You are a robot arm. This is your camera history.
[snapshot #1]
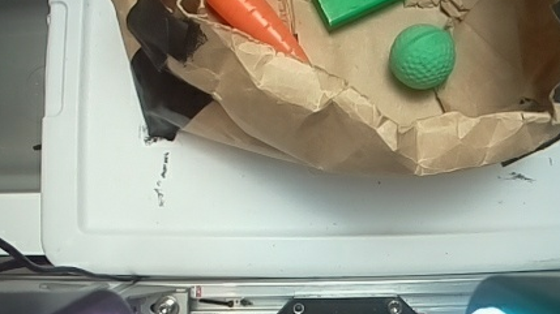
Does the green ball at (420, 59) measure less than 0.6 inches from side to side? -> no
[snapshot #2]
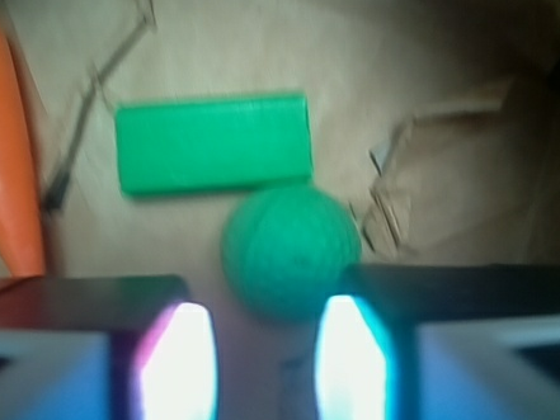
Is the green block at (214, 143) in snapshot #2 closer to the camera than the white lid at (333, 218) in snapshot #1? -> yes
